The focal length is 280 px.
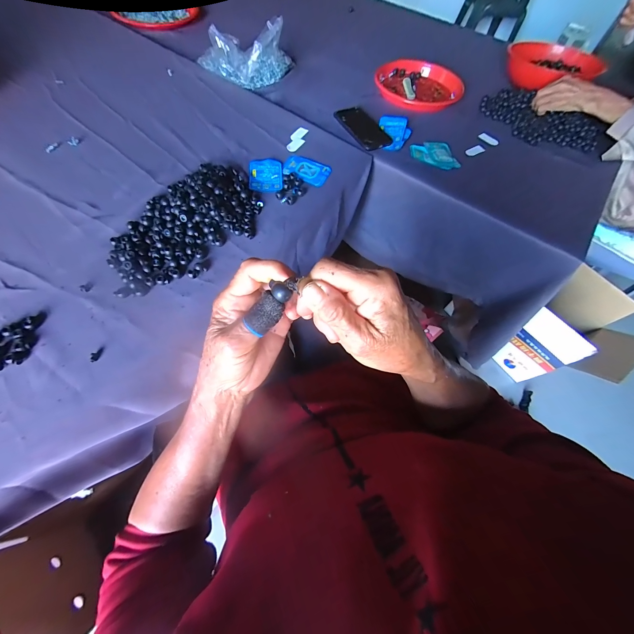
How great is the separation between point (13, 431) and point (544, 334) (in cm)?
110.2

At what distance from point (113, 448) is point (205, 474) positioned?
0.972 feet

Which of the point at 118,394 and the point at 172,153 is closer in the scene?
the point at 118,394

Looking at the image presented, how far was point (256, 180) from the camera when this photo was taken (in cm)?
55.4

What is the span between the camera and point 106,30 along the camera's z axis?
2.583ft

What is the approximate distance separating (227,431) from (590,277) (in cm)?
106.6

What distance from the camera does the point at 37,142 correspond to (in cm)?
57.1

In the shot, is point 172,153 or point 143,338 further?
point 172,153

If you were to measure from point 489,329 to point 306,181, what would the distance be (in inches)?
23.01

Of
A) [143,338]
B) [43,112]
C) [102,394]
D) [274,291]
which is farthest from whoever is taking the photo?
[43,112]

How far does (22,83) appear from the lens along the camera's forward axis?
0.665 meters

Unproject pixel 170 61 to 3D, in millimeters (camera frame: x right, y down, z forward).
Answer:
(-398, -695, 748)

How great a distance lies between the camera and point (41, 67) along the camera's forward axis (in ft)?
2.294

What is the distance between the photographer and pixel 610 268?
2.823ft

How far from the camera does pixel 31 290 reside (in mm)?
417

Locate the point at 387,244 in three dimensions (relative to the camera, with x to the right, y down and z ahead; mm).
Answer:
(197, -204, 774)

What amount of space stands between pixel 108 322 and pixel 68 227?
0.709 feet

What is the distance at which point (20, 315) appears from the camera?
0.398 metres

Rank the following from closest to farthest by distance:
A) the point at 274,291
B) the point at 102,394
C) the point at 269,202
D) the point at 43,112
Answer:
the point at 274,291
the point at 102,394
the point at 269,202
the point at 43,112

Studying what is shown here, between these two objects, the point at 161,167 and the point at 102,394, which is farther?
the point at 161,167

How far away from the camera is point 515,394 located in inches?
36.80

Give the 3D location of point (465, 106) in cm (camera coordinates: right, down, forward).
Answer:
(40.6, -57.6, 75.5)

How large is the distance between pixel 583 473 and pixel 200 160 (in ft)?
2.346
